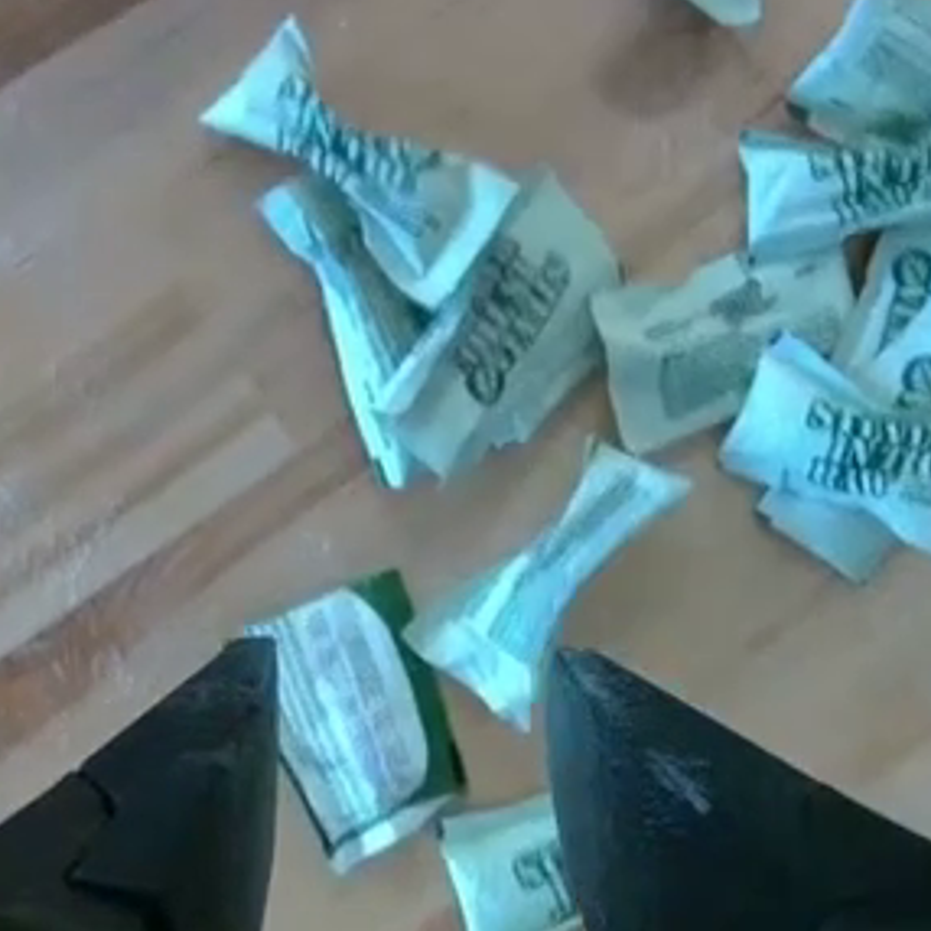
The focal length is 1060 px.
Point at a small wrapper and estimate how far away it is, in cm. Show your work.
Location: (428, 196)
Edge pixels: (242, 78), (481, 253)
Size in pixels = √((481 - 242)² + (253 - 78)²) = 296 px
Physical size ≈ 5.4 cm
Distance from the camera = focal length × physical size / size in pixels = 1060 × 5.4 / 296 = 19.3 cm
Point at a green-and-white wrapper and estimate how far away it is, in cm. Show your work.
Location: (369, 753)
Edge pixels: (321, 600), (398, 842)
Size in pixels = √((398 - 321)² + (842 - 600)²) = 254 px
Physical size ≈ 5.0 cm
Distance from the camera = focal length × physical size / size in pixels = 1060 × 5.0 / 254 = 20.9 cm
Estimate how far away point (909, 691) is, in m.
0.232
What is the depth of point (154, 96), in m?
0.201
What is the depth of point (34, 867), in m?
0.062
